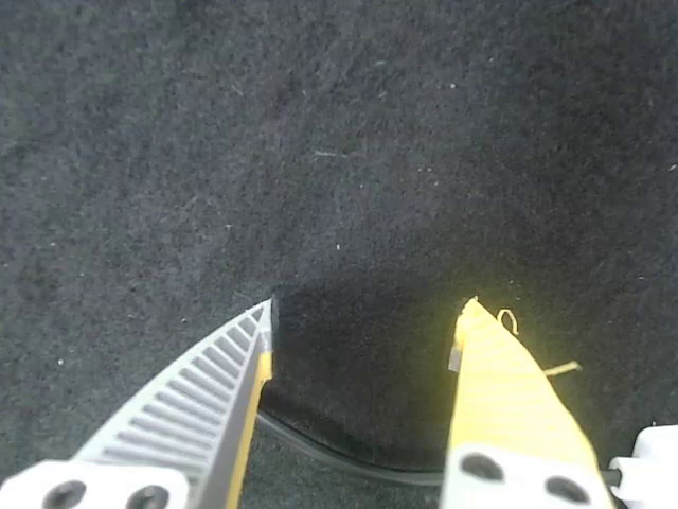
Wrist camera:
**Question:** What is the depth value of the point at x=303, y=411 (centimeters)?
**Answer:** approximately 13.4 centimeters

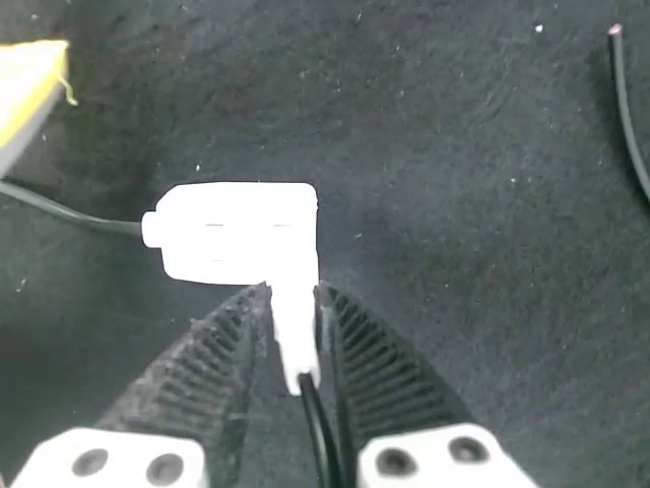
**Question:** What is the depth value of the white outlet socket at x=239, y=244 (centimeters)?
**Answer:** approximately 13.8 centimeters

